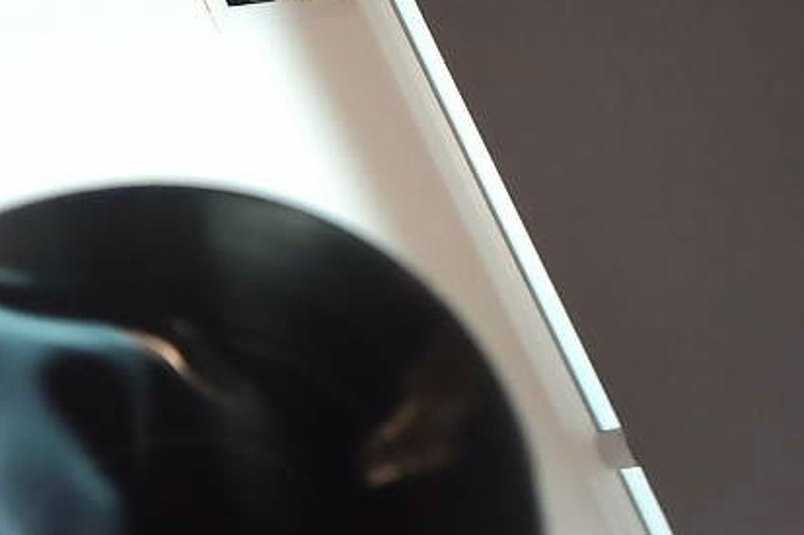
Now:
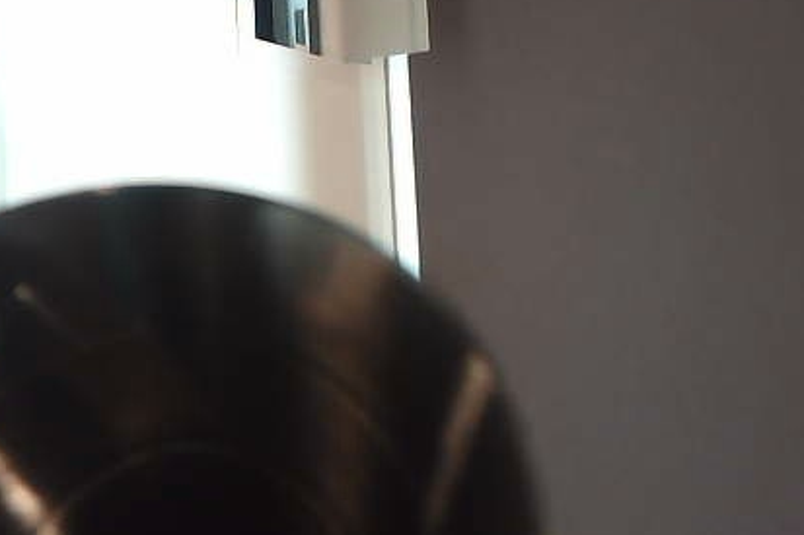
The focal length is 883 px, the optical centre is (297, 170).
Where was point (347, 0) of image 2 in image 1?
out of view
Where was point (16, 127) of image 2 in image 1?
[21, 180]
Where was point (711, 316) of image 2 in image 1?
[792, 81]
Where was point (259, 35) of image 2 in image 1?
[233, 3]
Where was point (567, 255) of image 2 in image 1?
[624, 84]
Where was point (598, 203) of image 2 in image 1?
[633, 19]
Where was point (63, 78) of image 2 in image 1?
[49, 119]
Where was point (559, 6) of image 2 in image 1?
out of view
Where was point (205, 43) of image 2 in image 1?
[180, 33]
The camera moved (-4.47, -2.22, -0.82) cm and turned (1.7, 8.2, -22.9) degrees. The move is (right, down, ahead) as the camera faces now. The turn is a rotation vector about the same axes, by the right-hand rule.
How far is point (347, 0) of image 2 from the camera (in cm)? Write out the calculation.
In image 1: out of view, so can't triangulate
Estimated depth ~ 54.0 cm
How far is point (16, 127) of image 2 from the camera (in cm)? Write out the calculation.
In image 1: (21, 180)
Lens distortion: small
Without the rotation = (21, 180) rotated by (-1.7, -8.2, 22.9) degrees = (-107, 67)
Disparity in x = -107 - 16 = -123 px
Pixels from centre = -107 - 297 = -404 px
Depth = (focal length * move right - pixels from centre * move ahead) / disparity = (883 * (-4.47) - (-404) * (-0.82)) / (-123) = (-3947.01 - 331.28) / (-123) = -4278.29 / (-123) = 34.8 cm
